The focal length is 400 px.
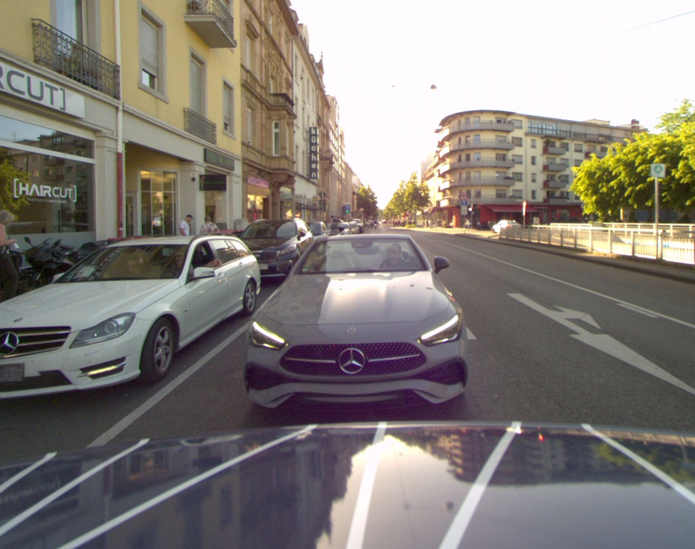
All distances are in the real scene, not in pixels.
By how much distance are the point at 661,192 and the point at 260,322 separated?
3163 cm

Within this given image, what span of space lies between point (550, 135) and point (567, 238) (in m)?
52.1

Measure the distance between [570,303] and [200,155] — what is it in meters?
13.3

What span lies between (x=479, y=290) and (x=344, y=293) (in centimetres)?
587

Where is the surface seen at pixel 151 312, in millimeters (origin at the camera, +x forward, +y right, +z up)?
(4318, -1966, -361)

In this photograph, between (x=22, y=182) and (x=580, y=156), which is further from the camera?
(x=580, y=156)

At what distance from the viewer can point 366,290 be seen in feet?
13.3

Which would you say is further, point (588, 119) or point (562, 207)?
point (588, 119)

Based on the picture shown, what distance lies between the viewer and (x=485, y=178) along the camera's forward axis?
57872 mm

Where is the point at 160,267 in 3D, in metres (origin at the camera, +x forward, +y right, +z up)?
(6.74, -2.98, 0.14)

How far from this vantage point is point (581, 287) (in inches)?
360

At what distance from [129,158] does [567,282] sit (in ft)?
46.3

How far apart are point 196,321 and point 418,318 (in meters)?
2.97

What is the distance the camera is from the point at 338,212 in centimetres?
6091

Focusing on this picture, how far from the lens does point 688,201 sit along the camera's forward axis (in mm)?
24168

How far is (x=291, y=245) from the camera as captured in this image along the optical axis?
402 inches

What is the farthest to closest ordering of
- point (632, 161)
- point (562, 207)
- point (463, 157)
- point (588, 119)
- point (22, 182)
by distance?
point (588, 119), point (562, 207), point (463, 157), point (632, 161), point (22, 182)

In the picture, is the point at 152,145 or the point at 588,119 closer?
the point at 152,145

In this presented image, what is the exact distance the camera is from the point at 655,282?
9.86m

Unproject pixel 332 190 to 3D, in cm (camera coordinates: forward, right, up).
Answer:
(5297, -188, 1148)

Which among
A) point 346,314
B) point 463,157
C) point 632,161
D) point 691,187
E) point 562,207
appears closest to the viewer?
point 346,314

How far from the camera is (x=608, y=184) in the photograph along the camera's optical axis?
94.0 ft

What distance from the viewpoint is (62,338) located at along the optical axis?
373 cm
